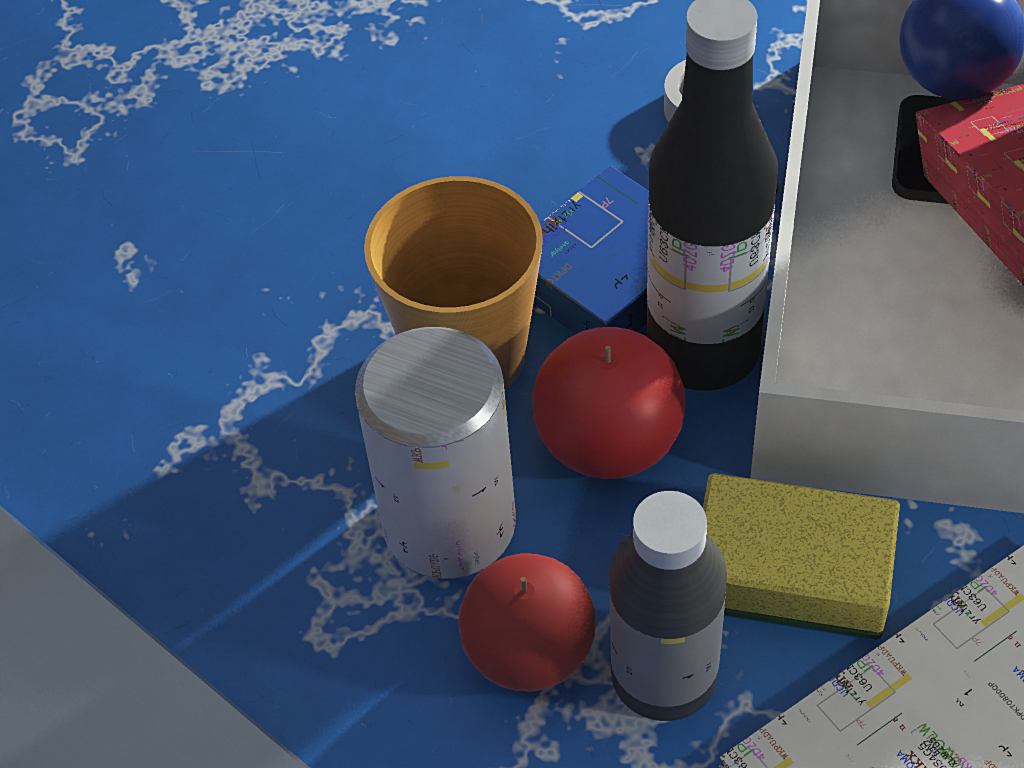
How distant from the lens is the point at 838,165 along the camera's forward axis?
40.42 inches

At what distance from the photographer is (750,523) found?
0.86 metres

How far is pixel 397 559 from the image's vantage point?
0.89 m

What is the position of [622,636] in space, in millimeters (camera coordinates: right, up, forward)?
(48, -110, 790)

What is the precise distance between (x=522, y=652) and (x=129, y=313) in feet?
1.07

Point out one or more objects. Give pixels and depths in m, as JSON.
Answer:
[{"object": "sponge", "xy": [804, 554], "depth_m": 0.844}, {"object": "can", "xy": [438, 450], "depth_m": 0.791}]

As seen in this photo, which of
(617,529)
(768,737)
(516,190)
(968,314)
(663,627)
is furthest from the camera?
(516,190)

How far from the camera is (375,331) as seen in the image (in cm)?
97.7

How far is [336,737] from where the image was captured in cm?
83.8

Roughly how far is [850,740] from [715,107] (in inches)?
11.35

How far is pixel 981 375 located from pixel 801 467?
118 mm

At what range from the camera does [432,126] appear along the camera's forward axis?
1.06 metres

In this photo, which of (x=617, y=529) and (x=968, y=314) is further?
(x=968, y=314)

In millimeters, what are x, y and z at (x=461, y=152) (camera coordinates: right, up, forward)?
(-29, 134, 1052)

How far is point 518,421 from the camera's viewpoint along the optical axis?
93.8 centimetres

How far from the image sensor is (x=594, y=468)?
88.0cm

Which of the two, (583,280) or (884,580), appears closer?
(884,580)

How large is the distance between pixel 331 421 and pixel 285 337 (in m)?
0.06
